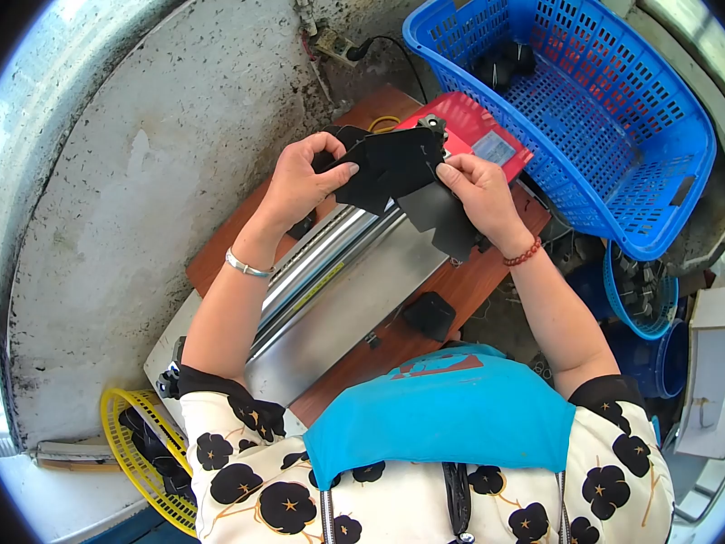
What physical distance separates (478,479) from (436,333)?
42.9cm

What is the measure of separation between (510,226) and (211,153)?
604mm

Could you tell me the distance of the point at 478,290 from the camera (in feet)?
1.957

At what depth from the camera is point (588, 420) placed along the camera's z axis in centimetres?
14.6

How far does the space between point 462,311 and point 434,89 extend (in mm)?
775

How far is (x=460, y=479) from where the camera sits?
0.137 meters

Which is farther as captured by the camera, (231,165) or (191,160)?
(231,165)

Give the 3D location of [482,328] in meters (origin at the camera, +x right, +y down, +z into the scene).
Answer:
(0.608, 0.288, 1.301)

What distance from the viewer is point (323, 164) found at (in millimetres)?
296

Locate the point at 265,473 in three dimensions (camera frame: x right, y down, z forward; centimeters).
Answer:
(-8.8, 17.4, 18.4)

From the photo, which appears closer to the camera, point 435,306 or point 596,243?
point 435,306

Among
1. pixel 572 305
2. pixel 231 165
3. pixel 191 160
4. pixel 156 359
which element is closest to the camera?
pixel 572 305

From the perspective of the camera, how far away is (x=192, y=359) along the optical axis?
0.251m

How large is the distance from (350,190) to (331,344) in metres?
0.343

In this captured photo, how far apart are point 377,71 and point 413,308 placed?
710mm

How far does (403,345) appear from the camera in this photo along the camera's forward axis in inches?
22.96

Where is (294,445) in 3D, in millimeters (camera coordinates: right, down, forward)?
(-69, 168, 228)

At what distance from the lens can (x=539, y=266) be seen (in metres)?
0.261

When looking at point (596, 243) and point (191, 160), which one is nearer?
point (191, 160)

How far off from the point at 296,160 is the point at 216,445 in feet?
0.941

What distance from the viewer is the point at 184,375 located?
0.846 ft

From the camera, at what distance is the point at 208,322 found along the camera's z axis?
0.251 metres

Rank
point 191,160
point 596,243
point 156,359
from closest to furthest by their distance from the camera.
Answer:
point 191,160 → point 156,359 → point 596,243
